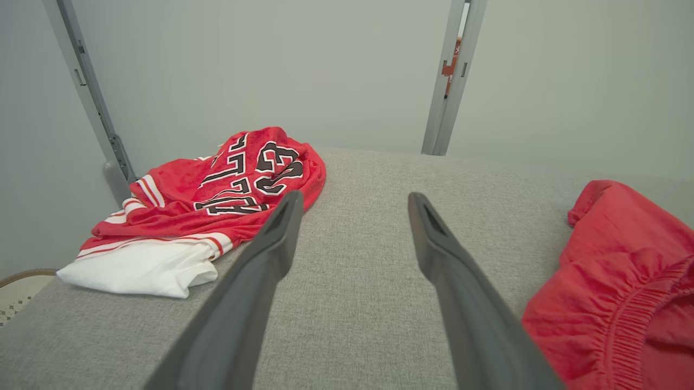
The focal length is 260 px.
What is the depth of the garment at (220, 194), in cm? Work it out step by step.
Actual size ~ 25.7 cm
Edge pixels: (98, 288), (293, 139)
Apparent size = sqrt((293 - 98)**2 + (288 - 139)**2) = 245 px
Distance from the camera = focal length * actual size / apparent size = 260 * 25.7 / 245 = 27.3 cm
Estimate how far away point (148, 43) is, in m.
0.671
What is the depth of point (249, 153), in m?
0.321
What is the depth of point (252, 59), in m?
0.682
